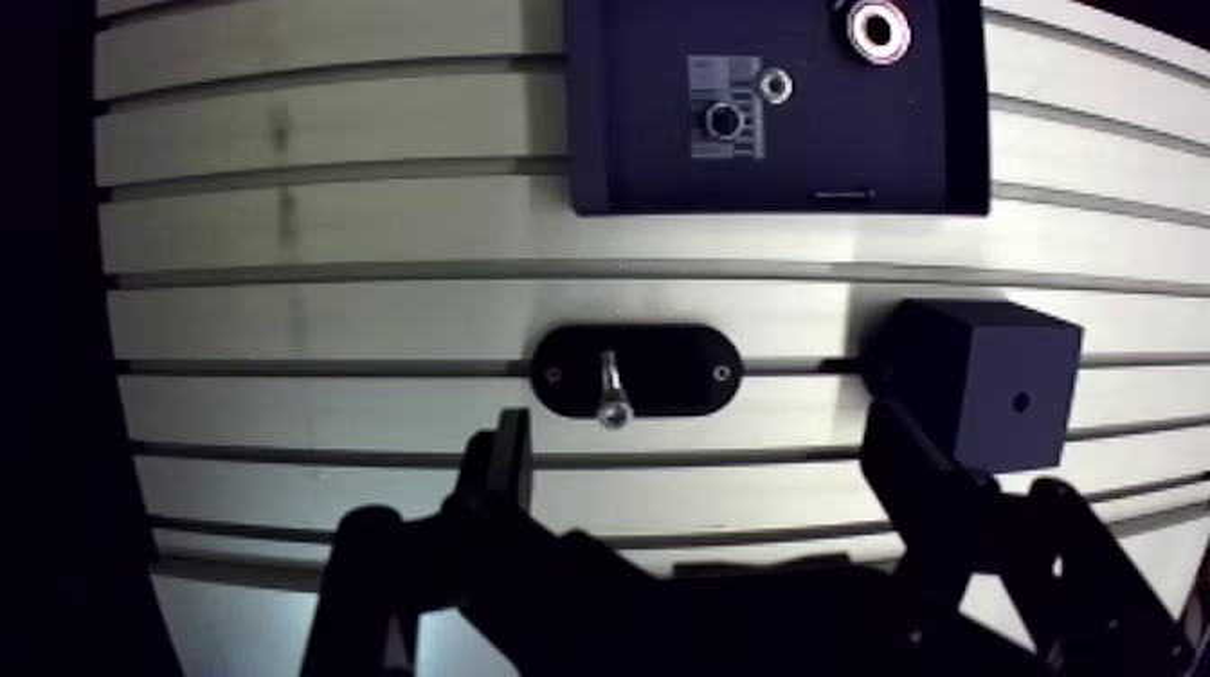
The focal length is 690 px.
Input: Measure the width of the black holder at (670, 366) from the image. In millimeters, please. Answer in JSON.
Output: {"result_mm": 45}
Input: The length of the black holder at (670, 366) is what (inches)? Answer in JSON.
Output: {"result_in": 4.1}
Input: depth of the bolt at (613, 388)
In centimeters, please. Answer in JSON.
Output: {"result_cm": 30.2}
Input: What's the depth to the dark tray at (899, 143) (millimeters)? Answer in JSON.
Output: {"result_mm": 314}
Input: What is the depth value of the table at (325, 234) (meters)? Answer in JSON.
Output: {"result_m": 0.324}
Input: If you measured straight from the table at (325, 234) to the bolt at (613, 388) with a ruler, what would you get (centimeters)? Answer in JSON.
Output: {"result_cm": 16.1}
